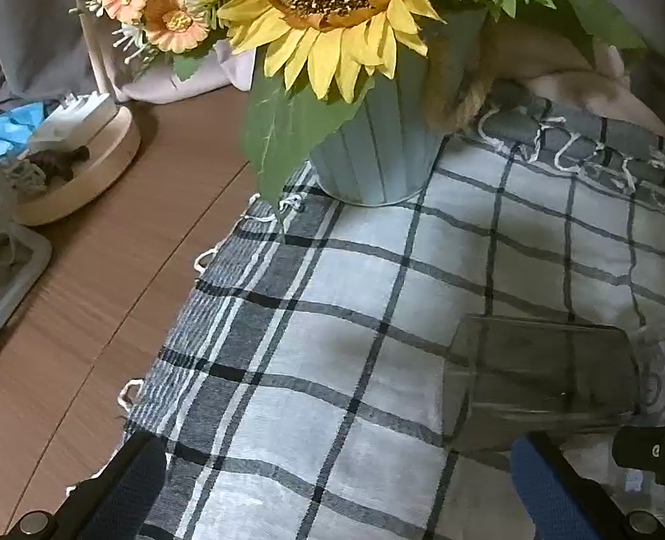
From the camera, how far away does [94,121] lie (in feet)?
1.239

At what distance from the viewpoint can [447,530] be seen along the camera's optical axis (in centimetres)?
17.5

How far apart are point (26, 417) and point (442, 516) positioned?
0.288 m

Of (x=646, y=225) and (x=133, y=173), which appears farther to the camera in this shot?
(x=133, y=173)

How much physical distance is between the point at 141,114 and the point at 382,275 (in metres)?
0.367

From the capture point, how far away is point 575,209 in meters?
0.300

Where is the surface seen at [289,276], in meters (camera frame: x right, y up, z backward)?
(-0.029, -0.004, -0.279)

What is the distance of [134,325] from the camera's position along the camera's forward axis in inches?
10.72

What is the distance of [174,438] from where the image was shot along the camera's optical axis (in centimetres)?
21.6

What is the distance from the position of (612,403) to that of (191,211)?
32.8 centimetres

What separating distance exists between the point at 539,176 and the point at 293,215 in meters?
0.210

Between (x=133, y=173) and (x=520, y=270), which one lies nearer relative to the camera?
(x=520, y=270)

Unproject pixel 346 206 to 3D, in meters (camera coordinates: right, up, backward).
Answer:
(0.011, 0.047, -0.313)

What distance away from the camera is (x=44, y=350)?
26.8cm

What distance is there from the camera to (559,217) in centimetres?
29.5

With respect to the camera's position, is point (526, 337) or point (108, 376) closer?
point (526, 337)

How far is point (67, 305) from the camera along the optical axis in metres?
0.293
